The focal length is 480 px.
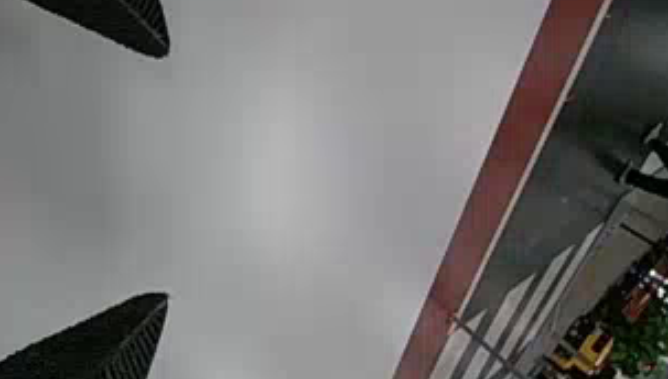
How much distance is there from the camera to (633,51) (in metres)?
3.133

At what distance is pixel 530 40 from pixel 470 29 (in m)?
0.102

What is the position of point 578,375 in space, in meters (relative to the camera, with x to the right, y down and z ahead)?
(4.215, 3.209, 8.062)

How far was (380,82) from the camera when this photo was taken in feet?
1.102

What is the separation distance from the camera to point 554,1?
2099mm

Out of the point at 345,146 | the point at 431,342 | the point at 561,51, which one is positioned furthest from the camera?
the point at 431,342

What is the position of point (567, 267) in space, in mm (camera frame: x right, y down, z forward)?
(2670, 894, 5333)

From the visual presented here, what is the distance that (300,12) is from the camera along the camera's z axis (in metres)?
0.262

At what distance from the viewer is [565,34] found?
235.2cm

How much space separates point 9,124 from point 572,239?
5258 millimetres

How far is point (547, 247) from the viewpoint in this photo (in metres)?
4.254

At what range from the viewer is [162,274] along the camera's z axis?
0.303 meters

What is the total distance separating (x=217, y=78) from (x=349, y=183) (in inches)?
6.18

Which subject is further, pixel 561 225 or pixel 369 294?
pixel 561 225

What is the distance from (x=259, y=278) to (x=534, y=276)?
15.105 ft

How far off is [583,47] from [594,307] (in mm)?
7180

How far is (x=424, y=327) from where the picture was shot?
328.1 centimetres

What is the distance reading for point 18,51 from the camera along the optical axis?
0.617ft

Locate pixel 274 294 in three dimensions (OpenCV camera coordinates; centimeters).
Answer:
(-4.8, 8.5, 39.5)

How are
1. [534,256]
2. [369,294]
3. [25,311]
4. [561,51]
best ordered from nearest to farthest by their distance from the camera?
[25,311], [369,294], [561,51], [534,256]

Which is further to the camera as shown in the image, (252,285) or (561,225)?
(561,225)

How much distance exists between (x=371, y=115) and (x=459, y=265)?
2.892m

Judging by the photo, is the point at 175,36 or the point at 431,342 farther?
the point at 431,342
